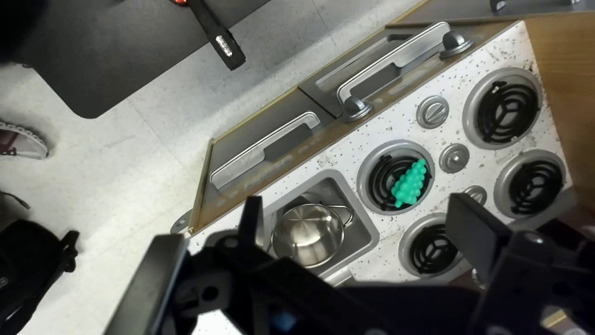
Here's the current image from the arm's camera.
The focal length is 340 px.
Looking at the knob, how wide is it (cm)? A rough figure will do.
about 5 centimeters
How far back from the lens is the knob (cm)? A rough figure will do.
about 54 centimeters
